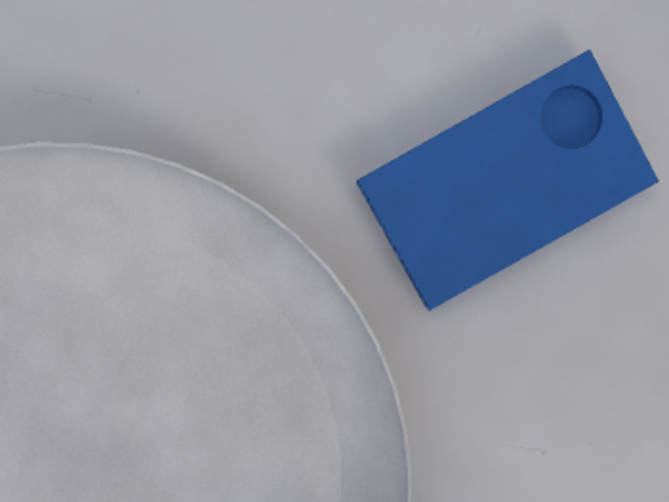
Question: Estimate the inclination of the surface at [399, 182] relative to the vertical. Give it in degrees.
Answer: 90

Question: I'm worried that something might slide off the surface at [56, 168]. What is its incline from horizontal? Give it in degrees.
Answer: 35

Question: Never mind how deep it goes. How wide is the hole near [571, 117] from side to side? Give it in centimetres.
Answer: 2.1

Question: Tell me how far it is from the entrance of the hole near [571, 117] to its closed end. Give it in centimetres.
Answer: 0.4

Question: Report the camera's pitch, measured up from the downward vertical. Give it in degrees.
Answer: 1

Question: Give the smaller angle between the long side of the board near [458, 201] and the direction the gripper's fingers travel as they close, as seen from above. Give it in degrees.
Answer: 28

